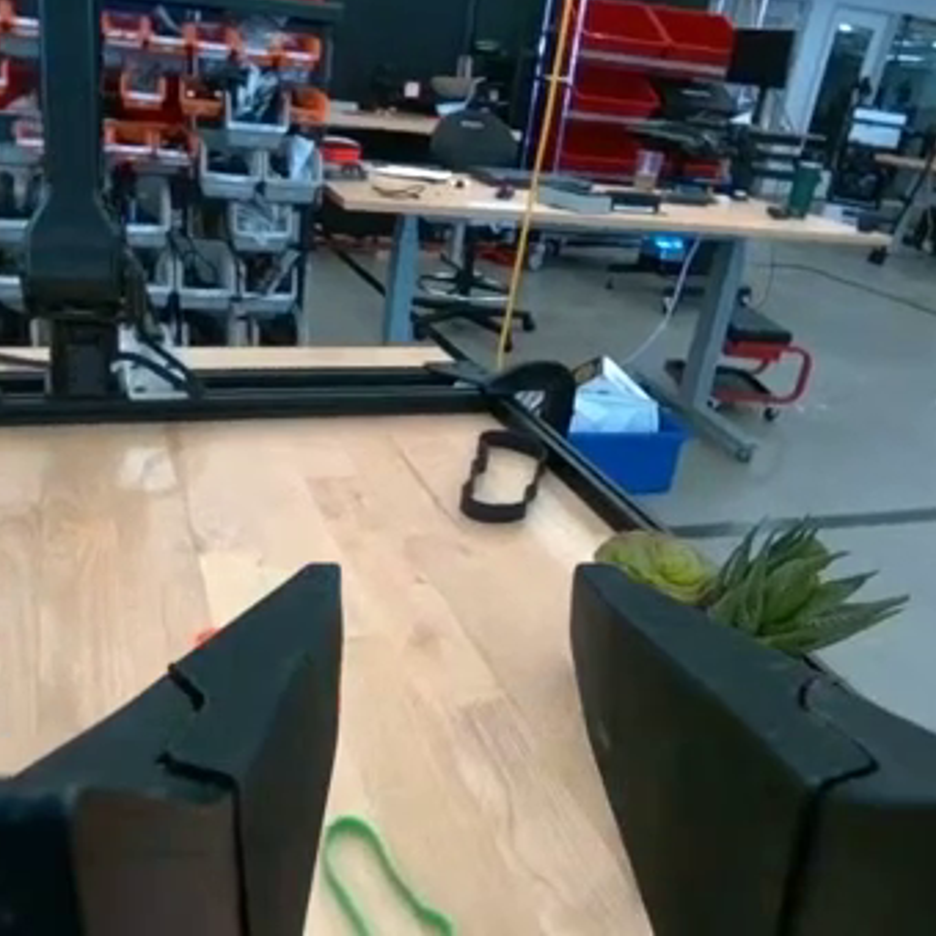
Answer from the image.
quick check: the plant located at (769, 596) left or right of the tool tip
=> right
Measured only along the gripper's pointing direction, how far away from the fingertips is the plant located at (769, 596)? In centimeters, please.
=> 26.7cm
